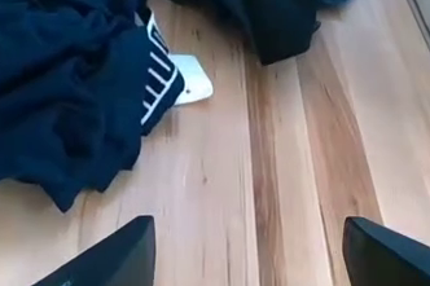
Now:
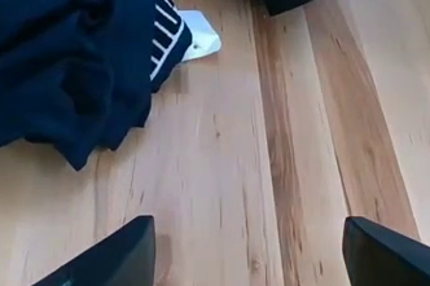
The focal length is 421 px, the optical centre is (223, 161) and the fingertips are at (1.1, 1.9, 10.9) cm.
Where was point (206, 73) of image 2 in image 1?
[196, 117]
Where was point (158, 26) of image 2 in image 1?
[152, 72]
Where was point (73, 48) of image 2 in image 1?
[66, 93]
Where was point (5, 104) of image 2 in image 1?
out of view
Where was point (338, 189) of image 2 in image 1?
[321, 241]
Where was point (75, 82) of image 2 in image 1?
[67, 125]
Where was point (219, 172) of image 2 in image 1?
[204, 219]
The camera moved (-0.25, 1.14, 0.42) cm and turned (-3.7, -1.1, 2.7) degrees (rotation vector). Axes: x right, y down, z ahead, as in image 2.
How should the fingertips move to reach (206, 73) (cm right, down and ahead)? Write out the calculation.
Same point in image 1: (196, 117)
Lens distortion: small
Without the rotation = (196, 117) rotated by (3.7, 1.1, -2.7) degrees = (201, 91)
Parallax in y = 91 − 73 = 18 px
Pixels from centre = 91 − 161 = -70 px
Depth = (focal length × move down − pixels from centre × move ahead) ÷ parallax = (421 × 1.14 − (-70) × 0.42) ÷ 18 = (479.94 − (-29.4)) ÷ 18 = 509.34 ÷ 18 = 28.3 cm
Right of the camera = (x − centre x) × depth ÷ focal length = (206 − 223) × 28.3 ÷ 421 = -1.1 cm
Down from the camera = (y − centre y) × depth ÷ focal length = (73 − 161) × 28.3 ÷ 421 = -5.9 cm
Offset = (right, down, depth) − fingertips = (-1.1, -5.9, 28.3) − (1.1, 1.9, 10.9) = (-2.2, -7.8, 17.4) cm
Between the fingers? no
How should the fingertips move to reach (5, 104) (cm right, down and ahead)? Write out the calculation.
Same point in image 1: out of view, so can't triangulate
Depth ≈ 18.8 cm
Right of the camera = (x − centre x) × depth ÷ focal length = (5 − 223) × 18.8 ÷ 421 = -9.7 cm
Down from the camera = (y − centre y) × depth ÷ focal length = (104 − 161) × 18.8 ÷ 421 = -2.5 cm
Offset = (right, down, depth) − fingertips = (-9.7, -2.5, 18.8) − (1.1, 1.9, 10.9) = (-10.8, -4.4, 7.9) cm
Between the fingers? no
